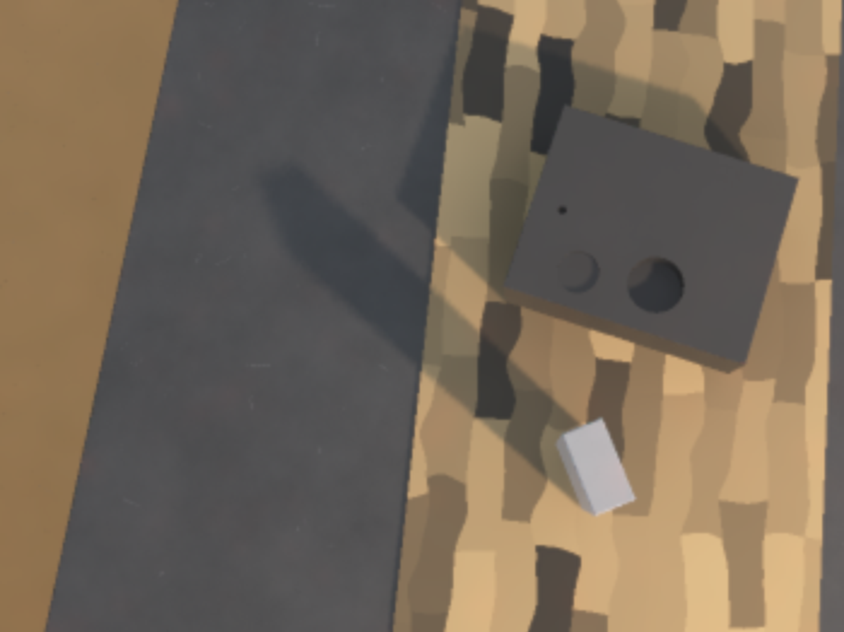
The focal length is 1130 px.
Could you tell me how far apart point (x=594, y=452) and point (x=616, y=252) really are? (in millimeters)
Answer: about 165 millimeters
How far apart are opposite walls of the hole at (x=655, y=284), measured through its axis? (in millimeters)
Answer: about 37 millimeters
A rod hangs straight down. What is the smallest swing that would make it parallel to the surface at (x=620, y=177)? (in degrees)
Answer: about 90 deg
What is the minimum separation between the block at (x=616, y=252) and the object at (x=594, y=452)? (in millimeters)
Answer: about 68 millimeters
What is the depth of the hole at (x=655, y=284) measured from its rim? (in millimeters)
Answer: about 17 millimeters
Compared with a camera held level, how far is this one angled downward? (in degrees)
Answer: about 80 deg
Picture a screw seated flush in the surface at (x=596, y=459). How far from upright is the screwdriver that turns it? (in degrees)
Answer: about 0 deg
